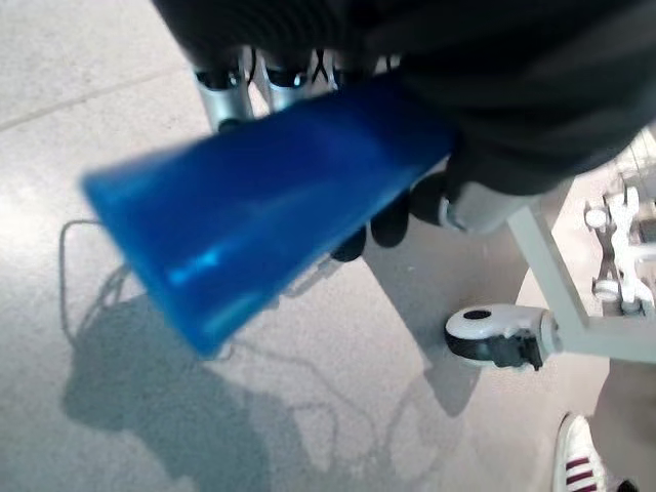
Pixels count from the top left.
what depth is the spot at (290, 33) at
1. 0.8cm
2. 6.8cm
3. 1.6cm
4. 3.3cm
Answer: 2. 6.8cm
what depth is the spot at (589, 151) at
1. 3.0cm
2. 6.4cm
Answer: 2. 6.4cm
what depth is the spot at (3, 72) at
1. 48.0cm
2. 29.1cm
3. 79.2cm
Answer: 2. 29.1cm
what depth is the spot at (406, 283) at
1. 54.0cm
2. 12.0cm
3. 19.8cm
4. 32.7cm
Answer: 1. 54.0cm
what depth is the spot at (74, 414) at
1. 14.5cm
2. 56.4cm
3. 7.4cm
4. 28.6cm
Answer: 4. 28.6cm
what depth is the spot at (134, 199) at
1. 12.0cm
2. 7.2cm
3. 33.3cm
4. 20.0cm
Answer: 2. 7.2cm
